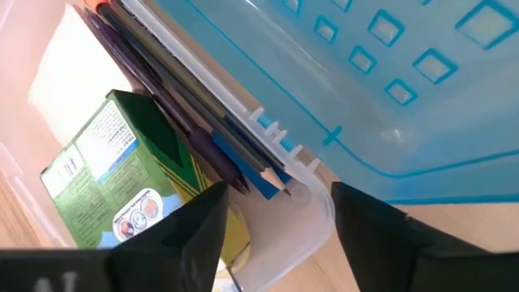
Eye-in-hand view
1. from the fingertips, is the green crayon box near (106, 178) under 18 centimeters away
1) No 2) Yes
2
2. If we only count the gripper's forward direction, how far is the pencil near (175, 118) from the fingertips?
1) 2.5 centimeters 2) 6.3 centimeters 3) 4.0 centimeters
3
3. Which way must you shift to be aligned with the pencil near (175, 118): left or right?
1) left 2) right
1
